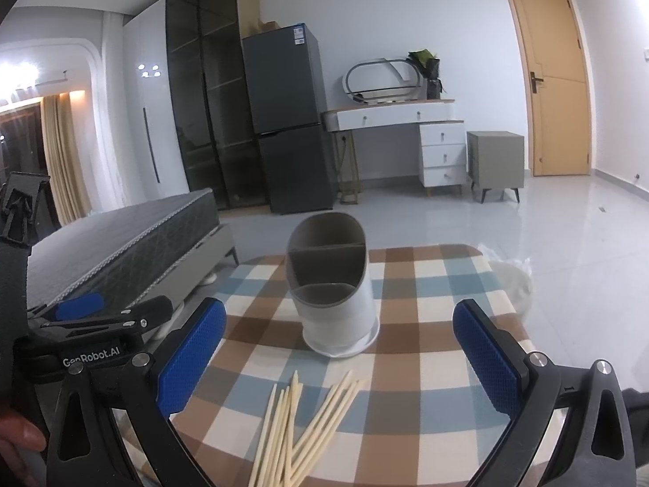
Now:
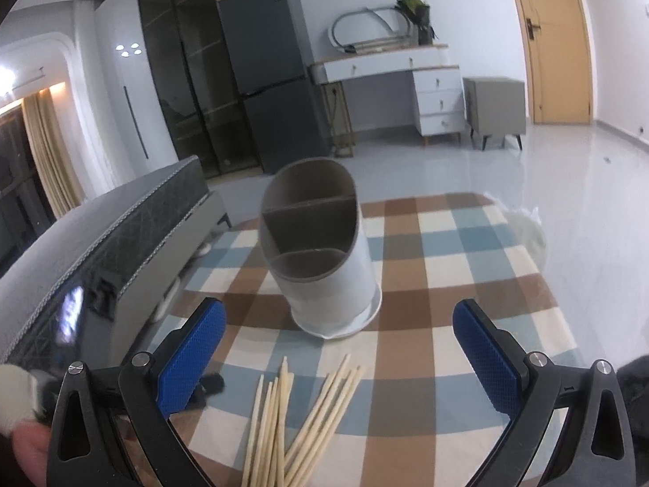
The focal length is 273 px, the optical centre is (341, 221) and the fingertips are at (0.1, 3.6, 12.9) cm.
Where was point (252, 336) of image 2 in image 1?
[266, 353]
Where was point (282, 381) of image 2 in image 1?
[292, 389]
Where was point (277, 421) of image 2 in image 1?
[287, 420]
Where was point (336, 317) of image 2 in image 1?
[342, 339]
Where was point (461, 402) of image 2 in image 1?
[443, 409]
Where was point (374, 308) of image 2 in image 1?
[372, 336]
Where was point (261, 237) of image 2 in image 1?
[286, 271]
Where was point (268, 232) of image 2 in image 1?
[291, 267]
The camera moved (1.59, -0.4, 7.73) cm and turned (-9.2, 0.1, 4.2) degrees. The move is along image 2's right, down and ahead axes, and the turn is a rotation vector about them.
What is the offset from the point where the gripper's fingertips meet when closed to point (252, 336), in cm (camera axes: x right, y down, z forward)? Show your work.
Match in image 1: (266, 353)
Lens distortion: too large to triangulate
Estimated depth ≈ 32.5 cm
Right of the camera ≈ -11.8 cm
Down from the camera ≈ 15.3 cm
From the fingertips = (right, down, depth) − fingertips = (-11.8, 15.3, 32.5) − (0.1, 3.6, 12.9) = (-11.9, 11.7, 19.6) cm
If I closed now, would that point be between the fingertips? no
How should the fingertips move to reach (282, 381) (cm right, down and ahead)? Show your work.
Match in image 1: (292, 389)
Lens distortion: too large to triangulate
Estimated depth ≈ 25.4 cm
Right of the camera ≈ -6.4 cm
Down from the camera ≈ 17.3 cm
From the fingertips = (right, down, depth) − fingertips = (-6.4, 17.3, 25.4) − (0.1, 3.6, 12.9) = (-6.5, 13.7, 12.5) cm
If I closed now, would that point be between the fingertips? no
